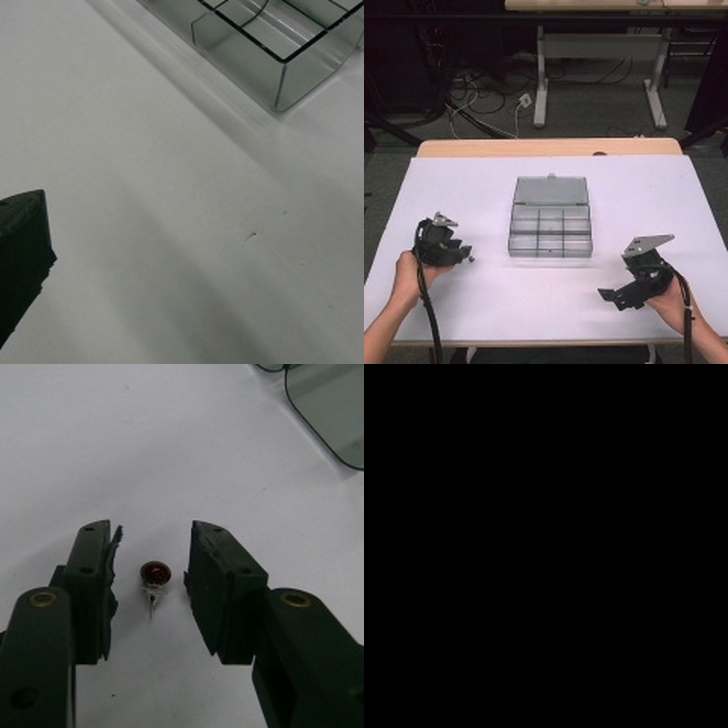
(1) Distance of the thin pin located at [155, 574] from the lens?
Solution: 12.3 centimeters
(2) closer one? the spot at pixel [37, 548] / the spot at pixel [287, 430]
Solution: The spot at pixel [37, 548]
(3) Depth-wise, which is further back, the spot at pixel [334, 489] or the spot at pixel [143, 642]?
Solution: The spot at pixel [334, 489]
